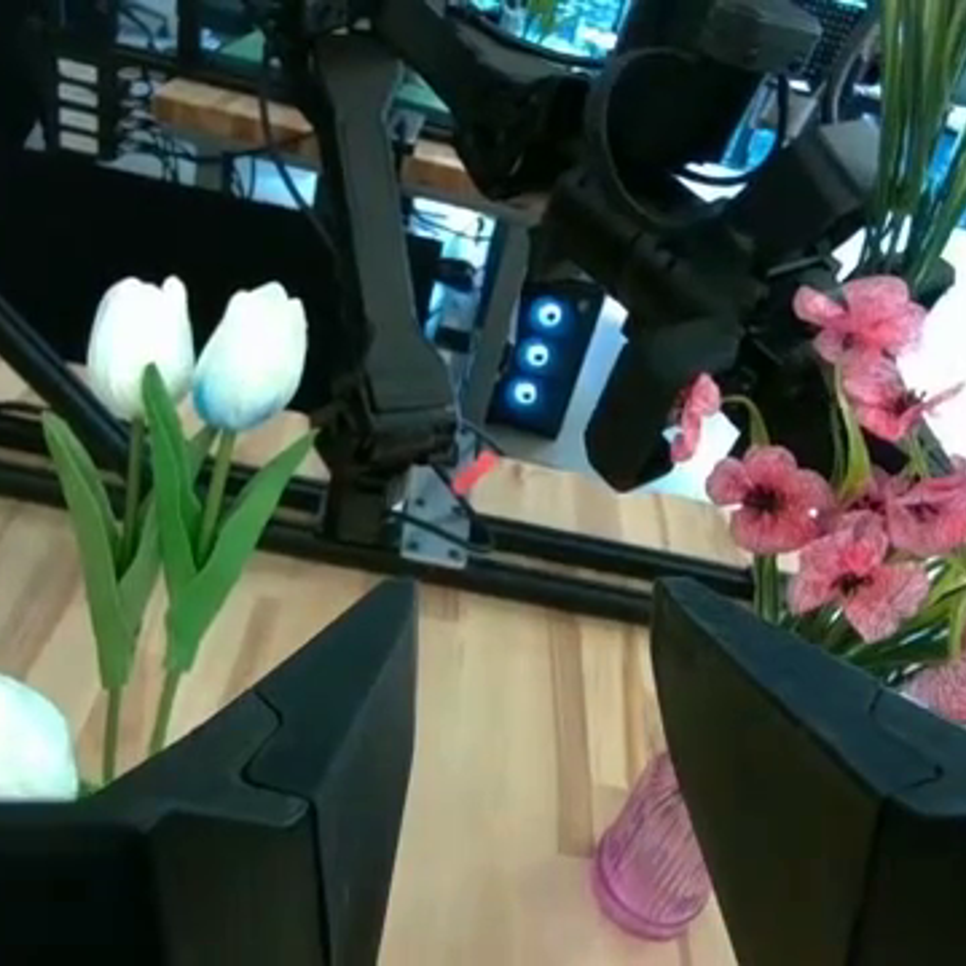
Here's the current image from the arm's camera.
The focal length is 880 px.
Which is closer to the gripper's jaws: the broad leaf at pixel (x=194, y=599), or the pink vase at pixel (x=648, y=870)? the broad leaf
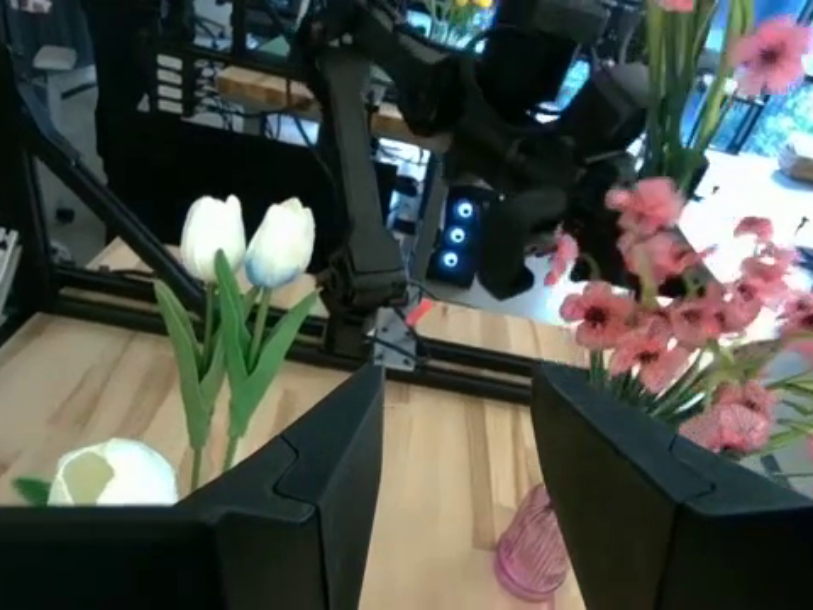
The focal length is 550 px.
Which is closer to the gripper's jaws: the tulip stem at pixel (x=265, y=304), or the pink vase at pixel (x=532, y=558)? the tulip stem
